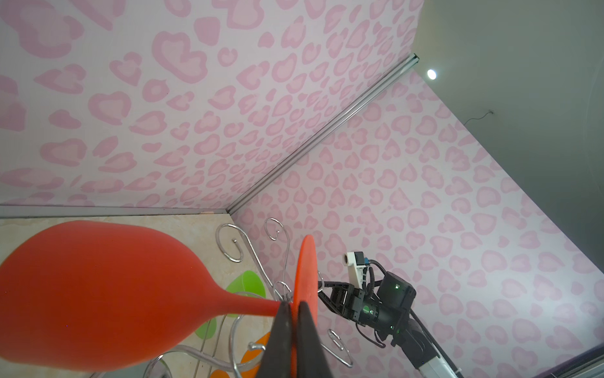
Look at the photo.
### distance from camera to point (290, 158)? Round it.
37 inches

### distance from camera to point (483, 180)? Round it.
31 inches

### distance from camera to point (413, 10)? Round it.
26 inches

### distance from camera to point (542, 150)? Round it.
78 inches

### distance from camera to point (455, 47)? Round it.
80 inches

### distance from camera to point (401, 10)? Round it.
25 inches

